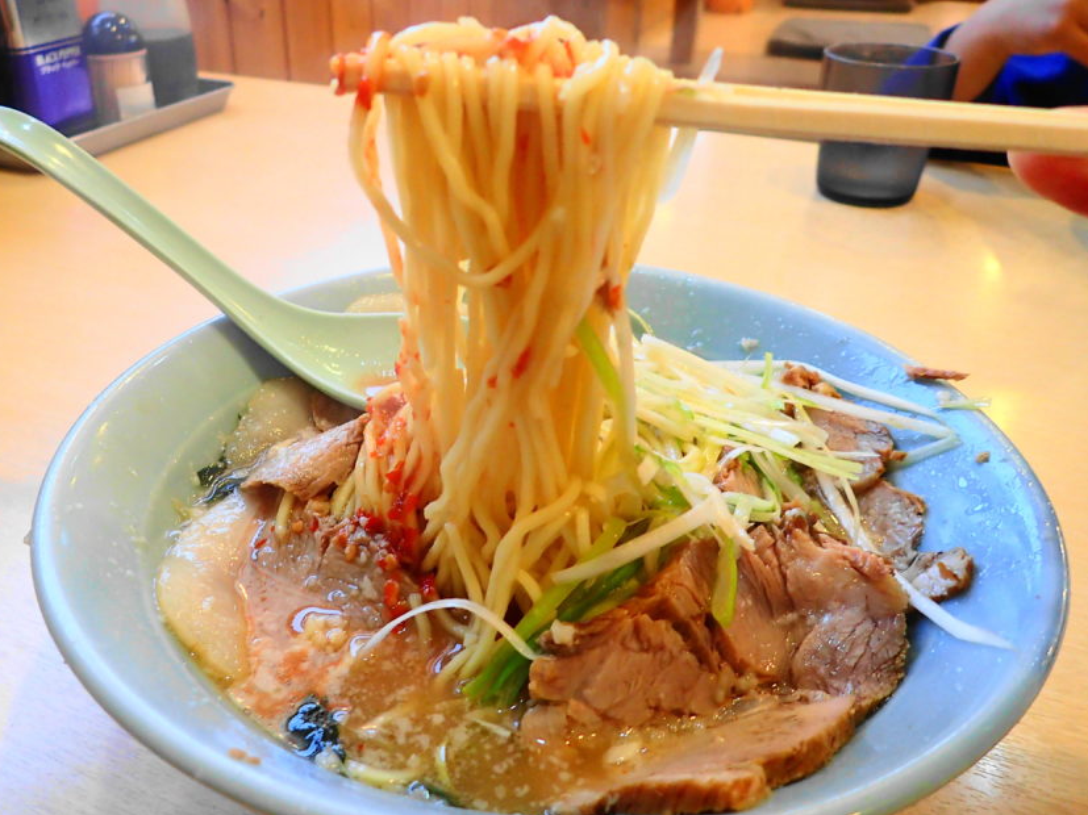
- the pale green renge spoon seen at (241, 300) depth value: 0.338 m.
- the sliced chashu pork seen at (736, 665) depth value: 0.282 m.
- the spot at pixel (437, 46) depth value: 0.273 m.
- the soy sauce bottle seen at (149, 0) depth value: 0.605 m.
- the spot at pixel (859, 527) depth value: 0.311 m.
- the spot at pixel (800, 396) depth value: 0.329 m.
